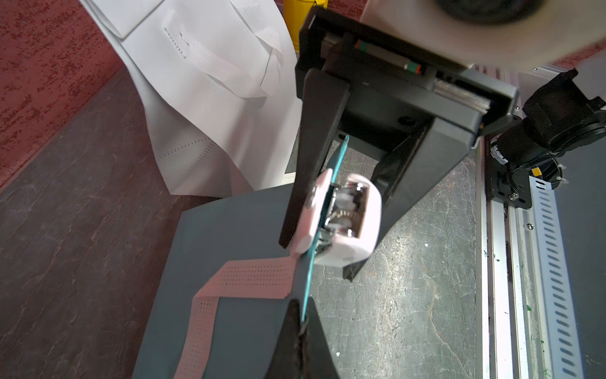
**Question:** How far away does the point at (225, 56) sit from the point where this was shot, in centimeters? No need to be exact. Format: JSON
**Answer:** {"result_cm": 23}

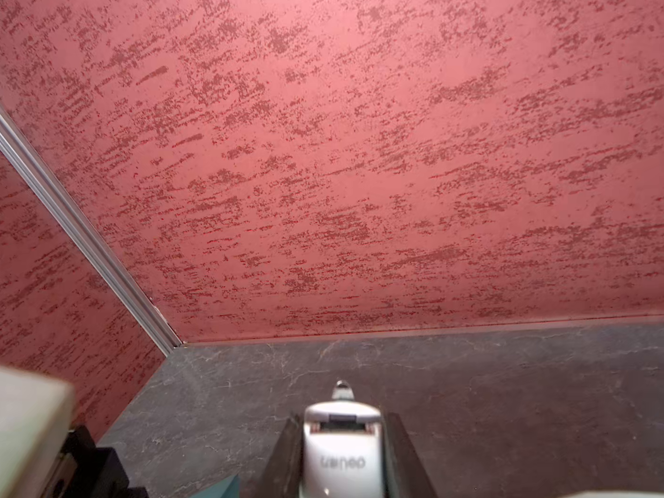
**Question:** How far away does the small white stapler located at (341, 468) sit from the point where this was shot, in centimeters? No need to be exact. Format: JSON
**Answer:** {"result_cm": 7}

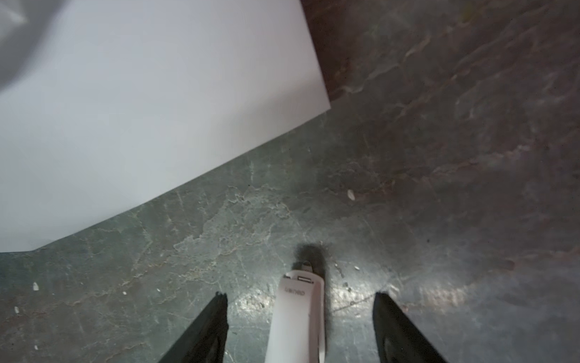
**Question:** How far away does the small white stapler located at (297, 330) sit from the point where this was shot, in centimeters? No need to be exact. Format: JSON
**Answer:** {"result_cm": 12}

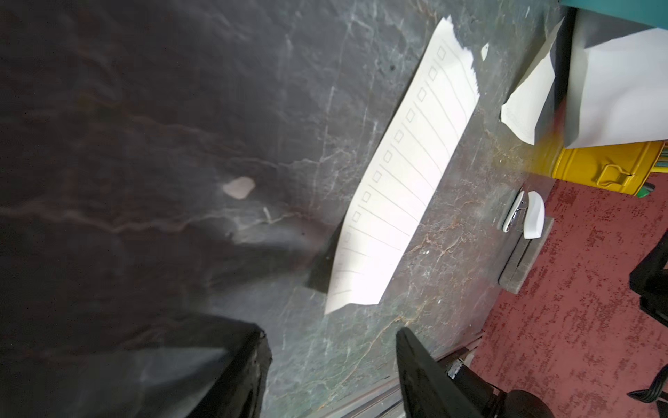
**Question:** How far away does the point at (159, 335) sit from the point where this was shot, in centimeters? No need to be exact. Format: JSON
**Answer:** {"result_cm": 7}

